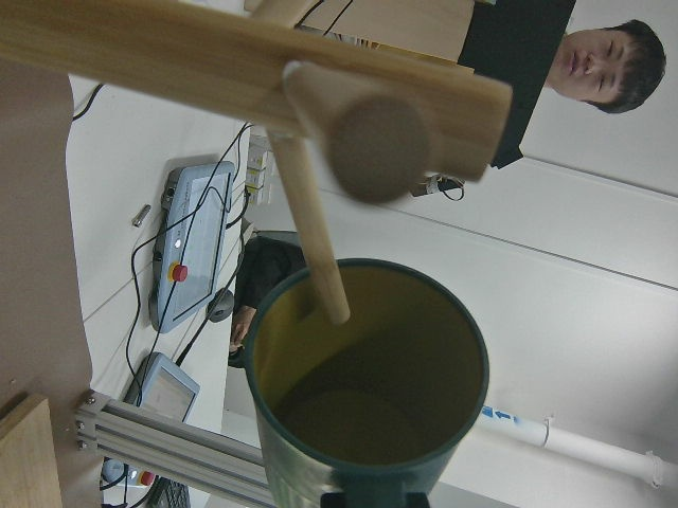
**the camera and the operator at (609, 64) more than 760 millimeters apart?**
Yes.

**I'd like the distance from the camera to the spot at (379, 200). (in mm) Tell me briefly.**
That's 77 millimeters.

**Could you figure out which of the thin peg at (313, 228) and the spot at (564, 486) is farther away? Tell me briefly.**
The spot at (564, 486) lies farther out.

